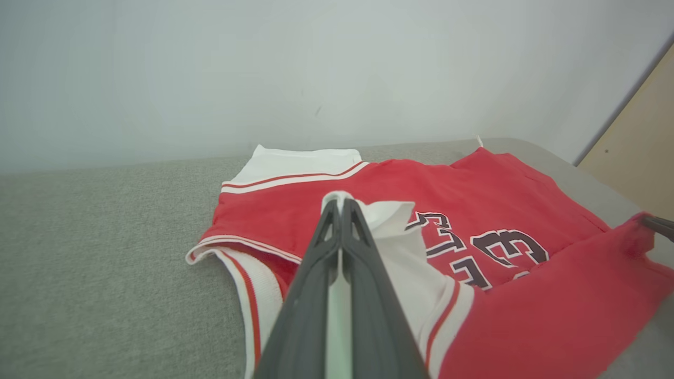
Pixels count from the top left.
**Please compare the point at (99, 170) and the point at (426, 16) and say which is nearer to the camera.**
In the comparison between the point at (99, 170) and the point at (426, 16), the closer to the camera is the point at (99, 170).

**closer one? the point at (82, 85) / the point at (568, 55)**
From the camera's viewpoint, the closer of the point at (82, 85) and the point at (568, 55) is the point at (82, 85).

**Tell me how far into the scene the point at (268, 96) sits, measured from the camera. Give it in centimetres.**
The distance between the lens and the point at (268, 96) is 41.4 cm.

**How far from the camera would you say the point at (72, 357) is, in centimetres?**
The camera is separated from the point at (72, 357) by 12.0 cm.

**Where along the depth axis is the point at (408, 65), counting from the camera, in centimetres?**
The distance between the camera and the point at (408, 65) comes out to 47.8 cm.

